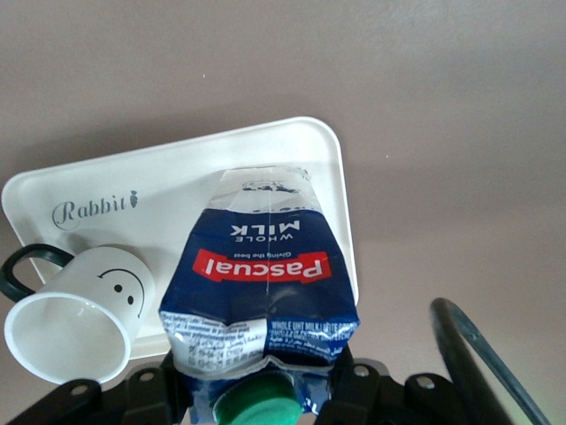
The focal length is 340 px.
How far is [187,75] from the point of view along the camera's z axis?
28.1cm

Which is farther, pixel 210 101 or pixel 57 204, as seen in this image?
pixel 57 204

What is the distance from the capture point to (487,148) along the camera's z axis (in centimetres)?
31.5

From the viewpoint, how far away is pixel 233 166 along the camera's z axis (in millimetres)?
306

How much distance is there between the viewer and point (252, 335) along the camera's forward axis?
0.362ft

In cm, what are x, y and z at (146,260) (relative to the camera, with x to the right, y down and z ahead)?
(-13.7, 4.6, 33.7)

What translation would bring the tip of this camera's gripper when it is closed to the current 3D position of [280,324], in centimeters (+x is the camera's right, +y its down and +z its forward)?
(0.9, -2.4, -5.3)

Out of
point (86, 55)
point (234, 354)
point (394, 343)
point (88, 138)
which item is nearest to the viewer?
point (234, 354)

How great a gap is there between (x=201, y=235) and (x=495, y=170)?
0.970 ft

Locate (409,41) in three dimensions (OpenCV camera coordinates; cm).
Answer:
(10.2, -14.2, 27.9)

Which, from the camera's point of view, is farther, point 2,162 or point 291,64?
point 2,162

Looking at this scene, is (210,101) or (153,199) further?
(153,199)

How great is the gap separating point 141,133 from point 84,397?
0.242 meters

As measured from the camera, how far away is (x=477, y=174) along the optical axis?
325 millimetres

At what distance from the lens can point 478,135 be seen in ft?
1.019

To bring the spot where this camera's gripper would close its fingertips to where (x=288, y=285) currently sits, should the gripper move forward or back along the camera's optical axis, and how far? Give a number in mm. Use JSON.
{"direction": "back", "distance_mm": 36}

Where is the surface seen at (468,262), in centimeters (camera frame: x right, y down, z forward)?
(19.5, 5.2, 36.2)

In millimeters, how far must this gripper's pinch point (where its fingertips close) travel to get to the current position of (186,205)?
187

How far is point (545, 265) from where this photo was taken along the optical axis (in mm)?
367

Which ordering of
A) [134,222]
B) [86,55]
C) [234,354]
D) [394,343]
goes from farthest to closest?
[394,343]
[134,222]
[86,55]
[234,354]

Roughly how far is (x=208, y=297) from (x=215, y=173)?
0.662 feet

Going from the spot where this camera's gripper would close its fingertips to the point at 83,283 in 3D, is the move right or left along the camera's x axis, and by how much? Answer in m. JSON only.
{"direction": "left", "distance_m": 0.147}

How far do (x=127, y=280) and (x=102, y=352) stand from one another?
0.066m

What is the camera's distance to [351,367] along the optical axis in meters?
0.116

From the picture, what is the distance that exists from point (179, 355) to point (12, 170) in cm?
29.5

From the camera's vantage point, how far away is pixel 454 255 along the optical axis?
35.8 centimetres

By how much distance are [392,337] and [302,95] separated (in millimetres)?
289
